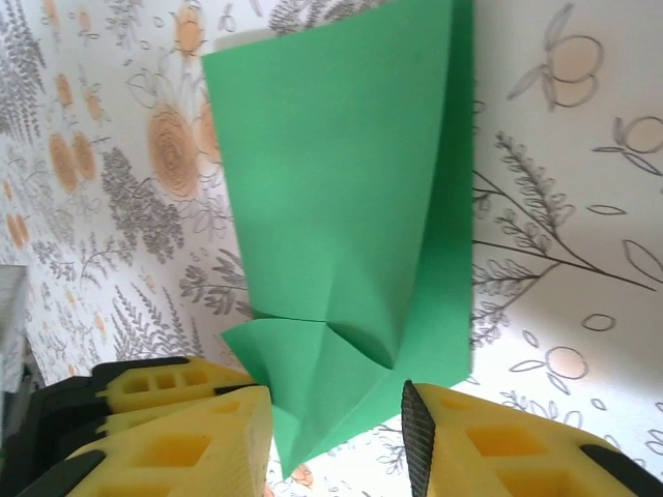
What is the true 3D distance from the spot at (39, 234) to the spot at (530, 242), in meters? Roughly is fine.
0.42 m
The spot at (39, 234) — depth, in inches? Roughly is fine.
14 in
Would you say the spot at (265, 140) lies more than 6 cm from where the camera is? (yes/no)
yes
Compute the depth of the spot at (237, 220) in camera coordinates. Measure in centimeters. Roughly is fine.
17 cm
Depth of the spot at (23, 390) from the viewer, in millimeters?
164 mm
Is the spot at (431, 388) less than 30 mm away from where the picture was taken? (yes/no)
no
